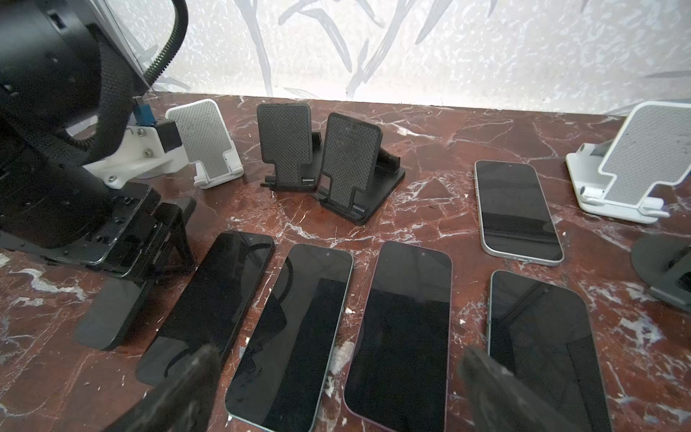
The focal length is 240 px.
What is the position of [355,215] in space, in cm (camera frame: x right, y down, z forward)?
(2.2, -0.2, 28.0)

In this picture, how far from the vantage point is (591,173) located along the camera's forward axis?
1.003ft

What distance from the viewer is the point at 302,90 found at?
57.8 cm

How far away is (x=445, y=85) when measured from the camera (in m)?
0.485

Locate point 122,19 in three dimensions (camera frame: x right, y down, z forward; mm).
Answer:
(-516, -449, 588)

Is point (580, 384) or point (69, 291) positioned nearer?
point (580, 384)

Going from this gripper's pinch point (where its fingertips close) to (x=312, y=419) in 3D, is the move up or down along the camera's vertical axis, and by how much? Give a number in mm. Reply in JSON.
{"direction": "down", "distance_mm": 83}

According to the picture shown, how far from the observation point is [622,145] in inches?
9.73

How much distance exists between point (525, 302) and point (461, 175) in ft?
0.573

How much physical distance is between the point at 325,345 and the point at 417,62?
498 mm

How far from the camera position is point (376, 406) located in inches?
6.87

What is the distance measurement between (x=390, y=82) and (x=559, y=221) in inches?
15.13

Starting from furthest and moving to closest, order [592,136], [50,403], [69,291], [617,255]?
1. [592,136]
2. [69,291]
3. [617,255]
4. [50,403]

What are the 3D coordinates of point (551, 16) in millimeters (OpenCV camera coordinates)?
(339, -296, 383)

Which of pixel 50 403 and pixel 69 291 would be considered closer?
pixel 50 403

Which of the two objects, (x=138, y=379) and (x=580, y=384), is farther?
(x=138, y=379)

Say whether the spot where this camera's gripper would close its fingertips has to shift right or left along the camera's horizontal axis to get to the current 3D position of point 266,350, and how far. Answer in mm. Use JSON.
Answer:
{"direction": "left", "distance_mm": 58}

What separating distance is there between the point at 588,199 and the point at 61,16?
450 millimetres

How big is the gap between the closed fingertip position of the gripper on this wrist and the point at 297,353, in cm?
12.3

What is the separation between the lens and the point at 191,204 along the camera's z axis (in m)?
0.274

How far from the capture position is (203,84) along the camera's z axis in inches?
25.43

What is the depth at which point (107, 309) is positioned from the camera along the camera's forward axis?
0.231 metres

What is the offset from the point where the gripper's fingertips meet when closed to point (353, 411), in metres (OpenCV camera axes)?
(0.013, 0.079, 0.079)

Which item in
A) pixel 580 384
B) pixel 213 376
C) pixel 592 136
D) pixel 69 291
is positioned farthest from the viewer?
pixel 592 136

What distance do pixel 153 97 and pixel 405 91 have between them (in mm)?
623

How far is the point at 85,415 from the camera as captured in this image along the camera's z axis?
18.8 centimetres

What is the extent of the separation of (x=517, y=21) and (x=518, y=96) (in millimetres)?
117
